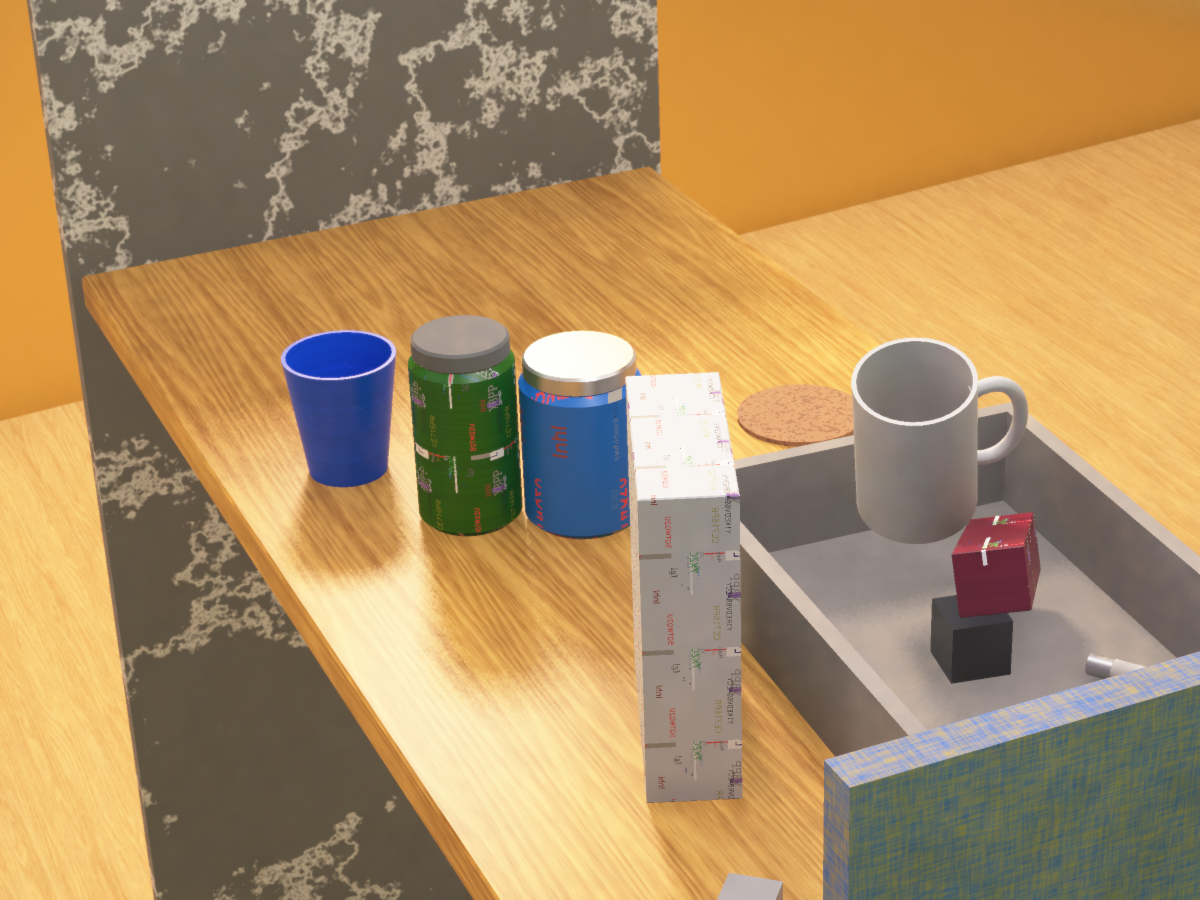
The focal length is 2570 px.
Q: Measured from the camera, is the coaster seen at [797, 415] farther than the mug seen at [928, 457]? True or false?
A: true
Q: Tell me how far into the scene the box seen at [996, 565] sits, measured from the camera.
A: About 1.55 m from the camera.
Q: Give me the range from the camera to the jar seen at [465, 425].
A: It's about 1.79 m away.
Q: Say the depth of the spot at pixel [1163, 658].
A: Close to 1.66 m.
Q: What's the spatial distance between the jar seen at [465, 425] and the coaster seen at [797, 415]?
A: 0.31 m or so.
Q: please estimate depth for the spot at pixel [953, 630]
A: Approximately 1.63 m.
